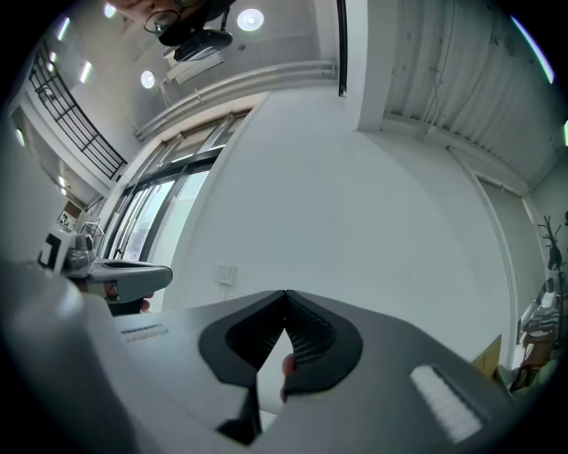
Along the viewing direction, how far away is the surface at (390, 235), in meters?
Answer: Around 0.52 meters.
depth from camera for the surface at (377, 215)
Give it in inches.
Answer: Around 22 inches.
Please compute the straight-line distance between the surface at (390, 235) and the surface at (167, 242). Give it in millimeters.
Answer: Around 1834 millimeters.
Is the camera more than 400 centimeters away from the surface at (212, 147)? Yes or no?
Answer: No.
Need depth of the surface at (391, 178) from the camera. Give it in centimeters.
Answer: Around 65 centimeters.
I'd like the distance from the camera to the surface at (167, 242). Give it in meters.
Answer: Around 1.14 meters.
